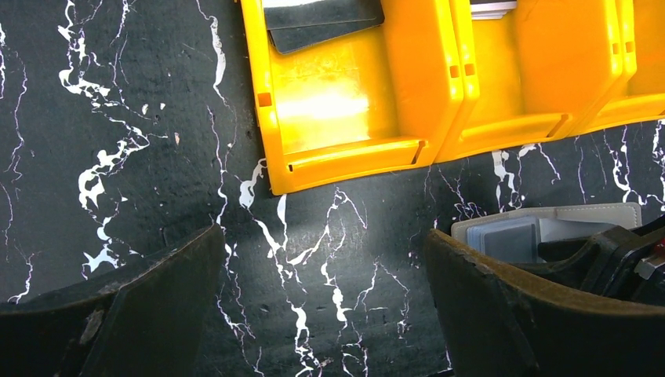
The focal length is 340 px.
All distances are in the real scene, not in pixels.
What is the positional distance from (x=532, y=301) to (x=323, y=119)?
0.210 m

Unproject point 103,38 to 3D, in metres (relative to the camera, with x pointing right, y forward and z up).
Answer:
(-0.152, 0.227, 0.104)

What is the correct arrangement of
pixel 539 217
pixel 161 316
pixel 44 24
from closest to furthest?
pixel 161 316 → pixel 44 24 → pixel 539 217

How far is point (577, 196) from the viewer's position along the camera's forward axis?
32.1 cm

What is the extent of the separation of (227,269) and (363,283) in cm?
11.0

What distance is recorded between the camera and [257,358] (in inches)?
10.53

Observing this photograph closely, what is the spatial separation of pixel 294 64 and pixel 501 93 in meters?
0.181

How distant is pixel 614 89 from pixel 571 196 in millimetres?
118

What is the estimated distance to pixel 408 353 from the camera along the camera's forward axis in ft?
0.969

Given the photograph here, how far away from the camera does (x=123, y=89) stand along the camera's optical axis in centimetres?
23.2

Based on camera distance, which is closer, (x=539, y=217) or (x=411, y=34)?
(x=411, y=34)

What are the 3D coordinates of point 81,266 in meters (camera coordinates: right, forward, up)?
(-0.172, 0.236, -0.053)

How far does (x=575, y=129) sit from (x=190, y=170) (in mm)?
299

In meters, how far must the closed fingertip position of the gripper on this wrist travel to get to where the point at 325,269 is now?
0.131

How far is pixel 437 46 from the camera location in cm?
20.3

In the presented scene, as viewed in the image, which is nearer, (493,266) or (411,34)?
(493,266)

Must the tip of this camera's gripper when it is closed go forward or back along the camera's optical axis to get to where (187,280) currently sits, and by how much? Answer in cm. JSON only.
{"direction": "back", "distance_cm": 3.6}

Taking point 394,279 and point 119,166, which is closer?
point 119,166

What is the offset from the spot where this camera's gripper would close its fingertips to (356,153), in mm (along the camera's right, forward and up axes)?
(22, 73, 43)

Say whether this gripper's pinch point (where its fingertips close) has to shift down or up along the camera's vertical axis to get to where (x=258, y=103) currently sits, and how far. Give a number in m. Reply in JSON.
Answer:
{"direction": "up", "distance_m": 0.064}

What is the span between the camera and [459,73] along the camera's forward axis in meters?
0.200

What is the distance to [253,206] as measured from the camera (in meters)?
0.257

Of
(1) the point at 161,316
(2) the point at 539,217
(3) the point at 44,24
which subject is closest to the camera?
(1) the point at 161,316

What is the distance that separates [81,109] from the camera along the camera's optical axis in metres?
0.228

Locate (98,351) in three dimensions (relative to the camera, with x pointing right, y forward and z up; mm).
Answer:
(-47, 69, -33)

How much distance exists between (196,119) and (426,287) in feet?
0.759

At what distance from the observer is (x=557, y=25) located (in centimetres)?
25.3
